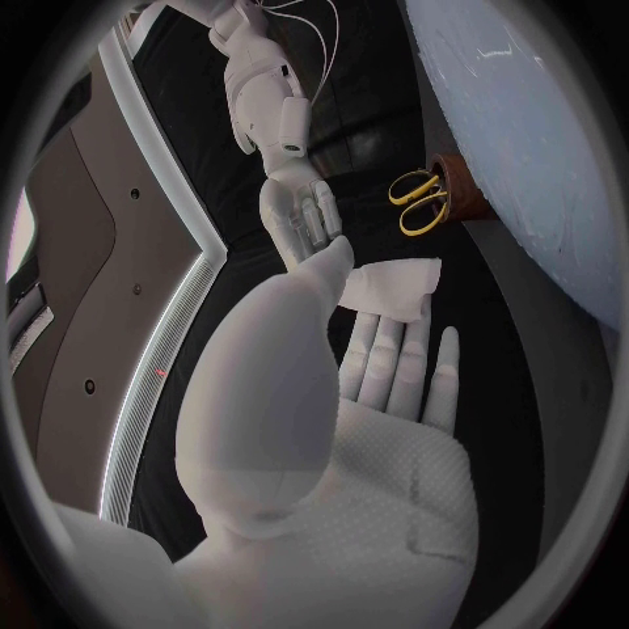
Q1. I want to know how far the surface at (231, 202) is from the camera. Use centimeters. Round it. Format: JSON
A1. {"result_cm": 124}

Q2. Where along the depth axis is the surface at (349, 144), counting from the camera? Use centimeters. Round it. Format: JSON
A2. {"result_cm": 88}

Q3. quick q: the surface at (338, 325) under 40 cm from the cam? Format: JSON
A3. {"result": false}

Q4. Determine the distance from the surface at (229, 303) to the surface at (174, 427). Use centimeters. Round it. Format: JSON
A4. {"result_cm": 72}

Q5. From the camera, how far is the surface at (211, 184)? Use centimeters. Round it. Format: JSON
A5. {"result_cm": 113}

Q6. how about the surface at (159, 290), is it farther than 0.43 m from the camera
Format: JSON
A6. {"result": true}

